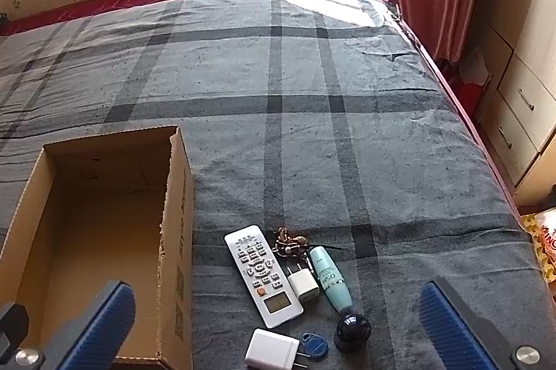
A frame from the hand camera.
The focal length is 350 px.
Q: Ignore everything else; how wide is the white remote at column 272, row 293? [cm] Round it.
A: roughly 5 cm
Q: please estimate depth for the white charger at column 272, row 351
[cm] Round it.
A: roughly 33 cm
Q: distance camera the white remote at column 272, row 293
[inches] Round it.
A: roughly 15 in
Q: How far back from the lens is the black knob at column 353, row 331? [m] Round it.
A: roughly 0.33 m
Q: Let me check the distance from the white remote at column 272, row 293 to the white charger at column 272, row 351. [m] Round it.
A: roughly 0.07 m
